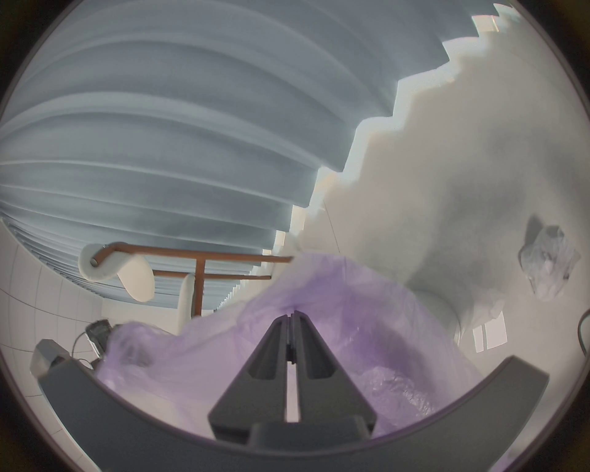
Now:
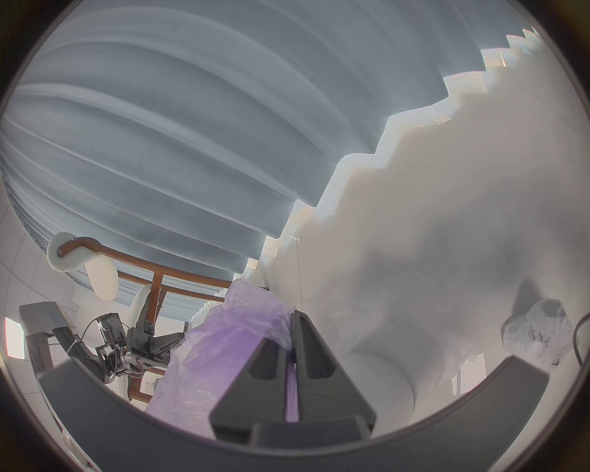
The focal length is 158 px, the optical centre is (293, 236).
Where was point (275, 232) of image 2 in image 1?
[303, 202]
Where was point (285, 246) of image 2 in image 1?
[315, 214]
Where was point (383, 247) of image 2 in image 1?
[413, 198]
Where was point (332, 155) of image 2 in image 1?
[350, 121]
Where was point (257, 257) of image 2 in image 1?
[287, 229]
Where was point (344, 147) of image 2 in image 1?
[362, 113]
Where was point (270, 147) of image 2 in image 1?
[296, 120]
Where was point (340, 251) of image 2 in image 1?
[372, 208]
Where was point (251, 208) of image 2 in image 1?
[279, 181]
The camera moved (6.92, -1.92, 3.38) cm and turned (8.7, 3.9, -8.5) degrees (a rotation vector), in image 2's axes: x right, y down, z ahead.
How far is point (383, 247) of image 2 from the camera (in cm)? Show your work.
Same point in image 1: (413, 198)
Lens distortion: too large to triangulate
Depth ≈ 26.2 cm
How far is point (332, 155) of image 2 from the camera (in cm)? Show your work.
Same point in image 1: (350, 121)
Lens distortion: too large to triangulate
Depth ≈ 37.5 cm
